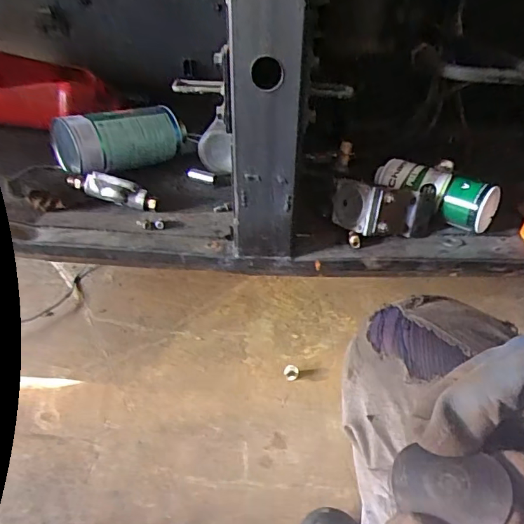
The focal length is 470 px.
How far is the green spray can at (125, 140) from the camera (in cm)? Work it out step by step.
Opposite edges: (52, 149), (185, 134)
Physical size ~ 21.8 cm
Apparent size = sqrt((185 - 52)**2 + (149 - 134)**2) = 134 px
Distance = focal length * physical size / apparent size = 470 * 21.8 / 134 = 76.5 cm
